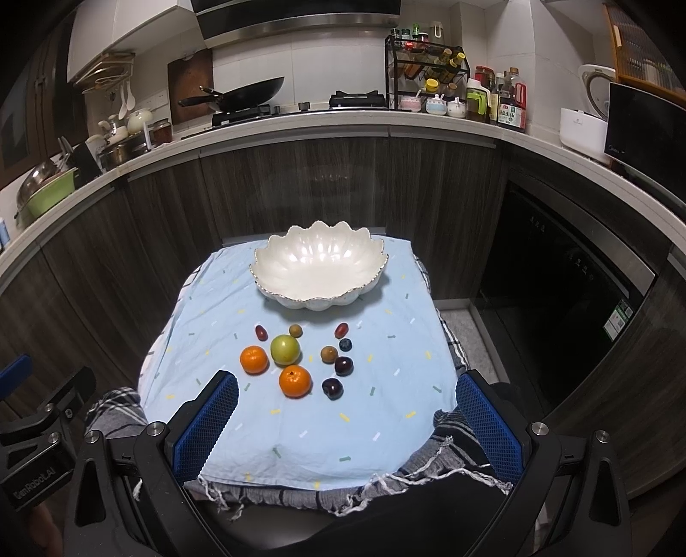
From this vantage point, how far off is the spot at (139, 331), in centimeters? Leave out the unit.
82.2

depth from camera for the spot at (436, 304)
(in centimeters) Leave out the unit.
112.5

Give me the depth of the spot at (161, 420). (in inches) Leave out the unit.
12.4

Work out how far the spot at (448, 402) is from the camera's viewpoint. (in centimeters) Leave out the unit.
34.7

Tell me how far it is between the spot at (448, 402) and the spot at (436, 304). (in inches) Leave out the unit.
32.4

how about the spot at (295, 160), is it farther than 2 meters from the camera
No.

